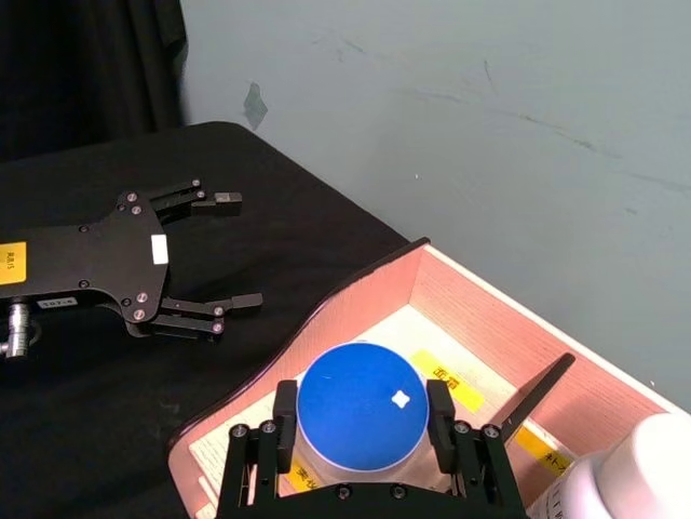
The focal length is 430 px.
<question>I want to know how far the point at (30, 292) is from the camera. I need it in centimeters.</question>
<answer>22.2 cm</answer>
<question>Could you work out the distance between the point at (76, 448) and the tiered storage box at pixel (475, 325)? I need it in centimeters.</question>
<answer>28.4 cm</answer>
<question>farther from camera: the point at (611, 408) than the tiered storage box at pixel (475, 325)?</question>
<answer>nope</answer>
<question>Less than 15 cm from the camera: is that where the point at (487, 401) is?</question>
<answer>nope</answer>
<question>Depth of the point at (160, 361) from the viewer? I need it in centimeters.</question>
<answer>35.2 cm</answer>
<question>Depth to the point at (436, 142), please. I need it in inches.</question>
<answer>17.4 in</answer>
